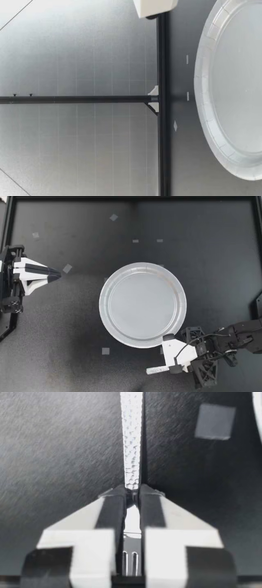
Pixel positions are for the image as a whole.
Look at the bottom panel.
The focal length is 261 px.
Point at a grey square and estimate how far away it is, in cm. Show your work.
Position in the image: (214, 422)
Endpoints: (197, 419), (232, 424)
Span in pixels = sqrt((232 - 197)^2 + (424 - 419)^2) = 35 px
Real span: about 1.7 cm
Depth = focal length * real span / span in pixels = 261 * 1.7 / 35 = 12.7 cm
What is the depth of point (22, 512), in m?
0.16
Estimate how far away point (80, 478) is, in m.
0.15
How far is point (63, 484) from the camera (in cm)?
14.9
